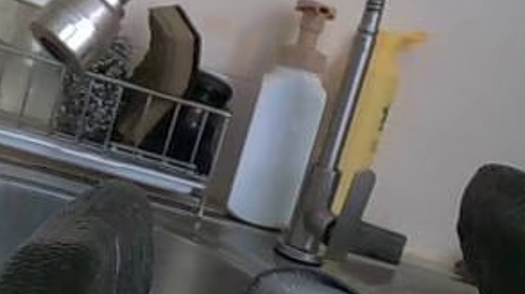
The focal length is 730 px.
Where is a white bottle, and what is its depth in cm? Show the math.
Location: (292, 97)
Endpoints: (255, 222), (319, 4)
Apparent size = √((319 - 255)² + (222 - 4)²) = 227 px
Actual size ≈ 18.8 cm
Depth = focal length · actual size / apparent size = 730 · 18.8 / 227 = 60.5 cm
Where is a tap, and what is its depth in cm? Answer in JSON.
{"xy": [77, 24], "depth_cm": 38.0}
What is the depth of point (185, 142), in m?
0.590
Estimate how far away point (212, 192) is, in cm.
61.9
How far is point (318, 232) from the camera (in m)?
0.539
